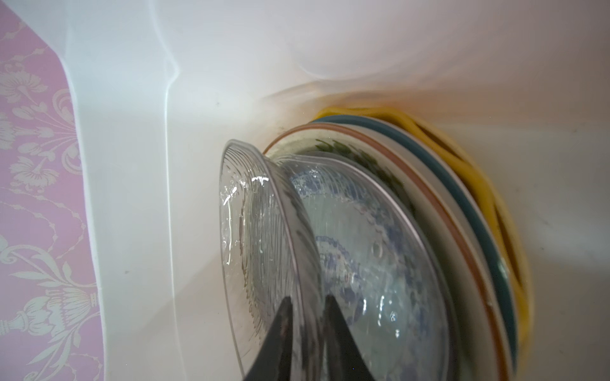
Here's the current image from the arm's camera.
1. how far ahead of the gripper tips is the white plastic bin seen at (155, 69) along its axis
9.3 cm
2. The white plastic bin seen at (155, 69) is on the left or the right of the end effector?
left
